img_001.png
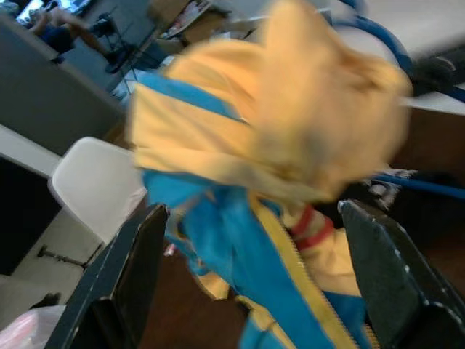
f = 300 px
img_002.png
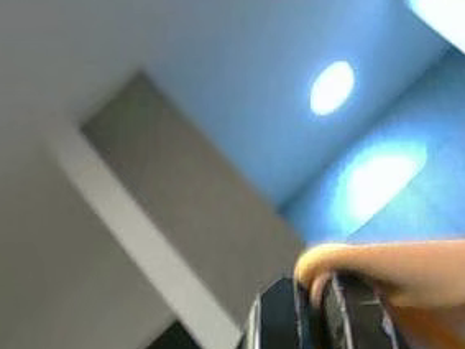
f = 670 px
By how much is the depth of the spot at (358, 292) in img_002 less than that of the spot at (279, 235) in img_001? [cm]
12.8
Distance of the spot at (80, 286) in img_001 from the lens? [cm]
6.8
